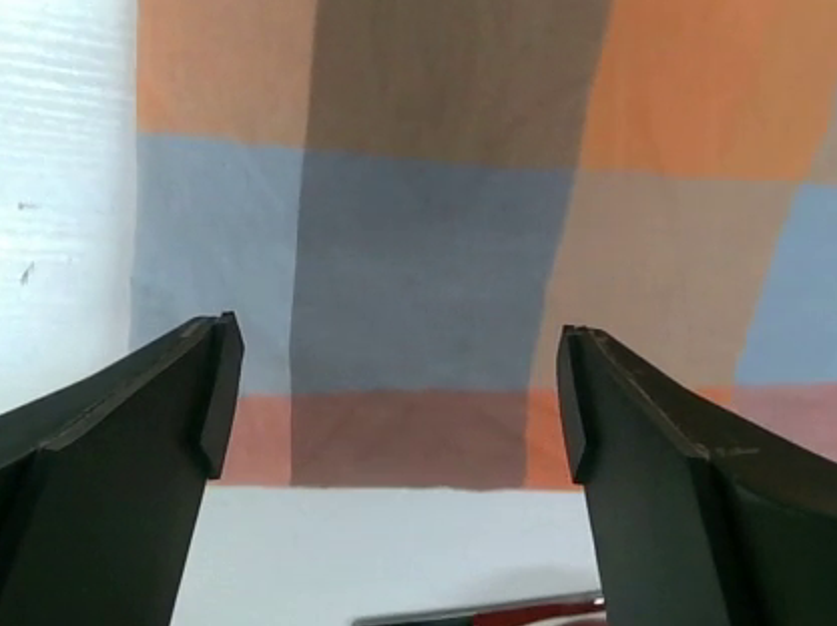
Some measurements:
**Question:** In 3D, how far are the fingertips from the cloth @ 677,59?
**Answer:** Approx. 18.7 cm.

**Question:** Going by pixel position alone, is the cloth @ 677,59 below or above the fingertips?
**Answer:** Above.

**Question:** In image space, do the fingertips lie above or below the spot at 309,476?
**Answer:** Above.

